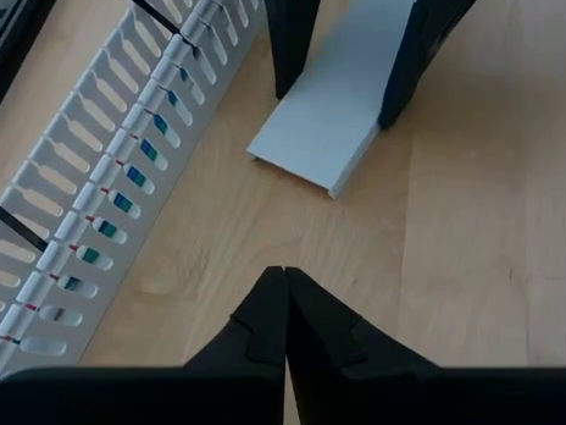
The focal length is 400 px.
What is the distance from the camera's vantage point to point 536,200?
158 millimetres

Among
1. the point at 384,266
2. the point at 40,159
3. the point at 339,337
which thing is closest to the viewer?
the point at 339,337

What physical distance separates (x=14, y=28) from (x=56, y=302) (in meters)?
0.26

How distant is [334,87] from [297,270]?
0.12 metres

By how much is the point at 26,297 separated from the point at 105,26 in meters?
0.23

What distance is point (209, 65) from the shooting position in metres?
0.21

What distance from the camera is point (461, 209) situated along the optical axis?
0.16 metres

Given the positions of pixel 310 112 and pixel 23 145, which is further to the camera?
pixel 23 145

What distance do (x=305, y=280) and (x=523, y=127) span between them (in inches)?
5.19

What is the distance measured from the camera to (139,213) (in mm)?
191

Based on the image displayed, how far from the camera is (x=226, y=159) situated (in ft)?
0.67

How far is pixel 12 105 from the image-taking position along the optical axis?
28.0cm

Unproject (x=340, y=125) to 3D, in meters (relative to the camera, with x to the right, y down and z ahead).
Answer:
(0.027, -0.041, 0.187)

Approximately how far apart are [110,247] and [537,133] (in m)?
0.19

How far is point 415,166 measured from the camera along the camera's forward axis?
0.581 feet

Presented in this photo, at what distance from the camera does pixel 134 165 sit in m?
0.18

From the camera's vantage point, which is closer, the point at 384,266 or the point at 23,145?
the point at 384,266

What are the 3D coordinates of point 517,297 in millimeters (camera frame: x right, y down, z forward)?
(84, 30, 146)

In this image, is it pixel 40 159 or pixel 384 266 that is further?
pixel 40 159

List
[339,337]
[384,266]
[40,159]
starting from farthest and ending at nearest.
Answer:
1. [40,159]
2. [384,266]
3. [339,337]

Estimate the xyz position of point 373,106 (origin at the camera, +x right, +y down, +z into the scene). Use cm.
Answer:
(4.2, -4.9, 18.7)

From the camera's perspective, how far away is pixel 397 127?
187 millimetres
